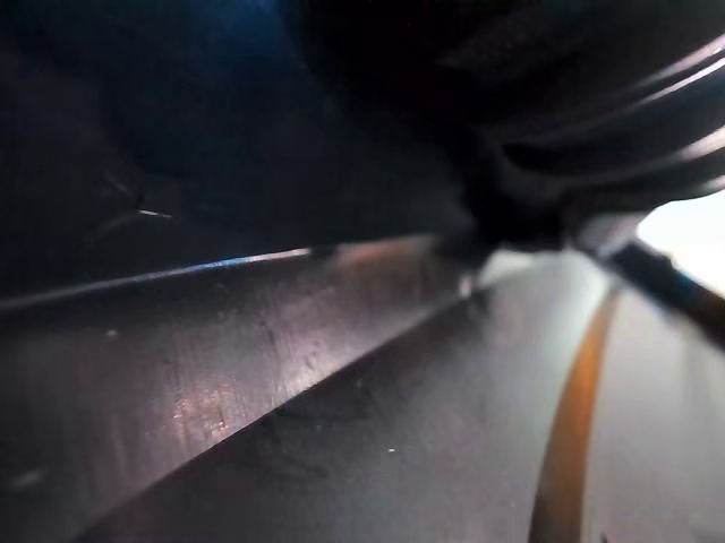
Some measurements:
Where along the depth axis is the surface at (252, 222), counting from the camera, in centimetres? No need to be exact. 9 centimetres.
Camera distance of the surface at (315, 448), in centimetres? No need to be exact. 8 centimetres.
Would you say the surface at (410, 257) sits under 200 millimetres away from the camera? Yes.
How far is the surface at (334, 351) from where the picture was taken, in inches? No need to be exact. 4 inches.
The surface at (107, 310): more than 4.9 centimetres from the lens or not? Yes.
